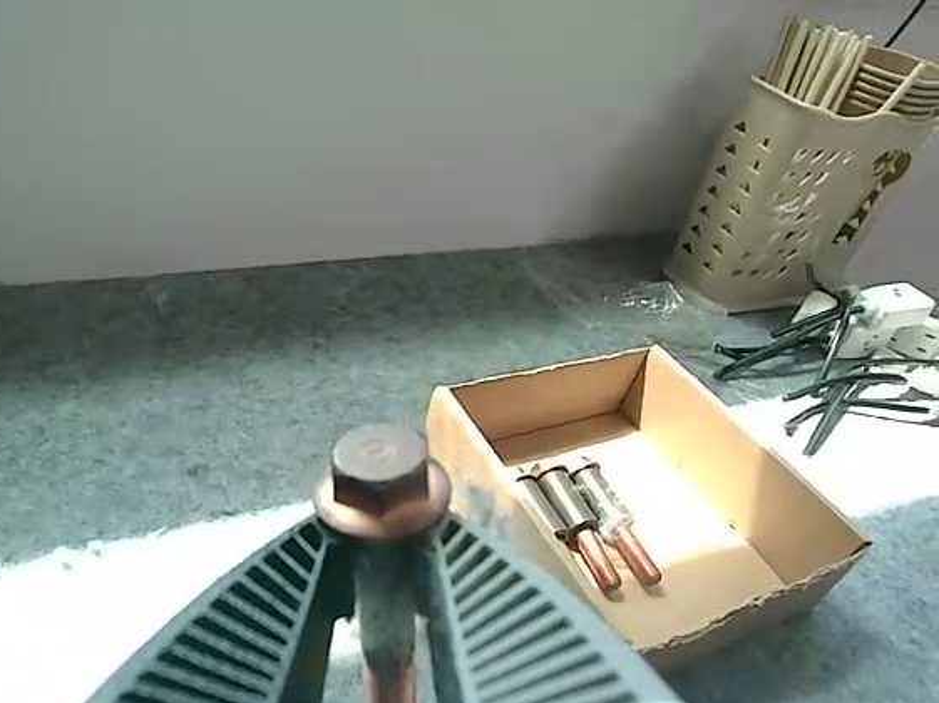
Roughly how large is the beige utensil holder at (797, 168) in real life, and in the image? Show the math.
True span: about 15.4 cm
Opposite edges: (733, 310), (836, 116)
Span in the image = sqrt((836 - 733)^2 + (310 - 116)^2) = 220 px
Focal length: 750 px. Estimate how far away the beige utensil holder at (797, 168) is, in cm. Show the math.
Distance = focal length * true span / span in the image = 750 * 15.4 / 220 = 52.5 cm
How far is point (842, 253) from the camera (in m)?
0.580
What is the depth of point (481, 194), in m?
0.554
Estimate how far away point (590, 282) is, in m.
0.582
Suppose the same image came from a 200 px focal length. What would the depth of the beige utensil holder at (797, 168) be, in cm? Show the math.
Distance = focal length * true span / span in the image = 200 * 15.4 / 220 = 14.0 cm
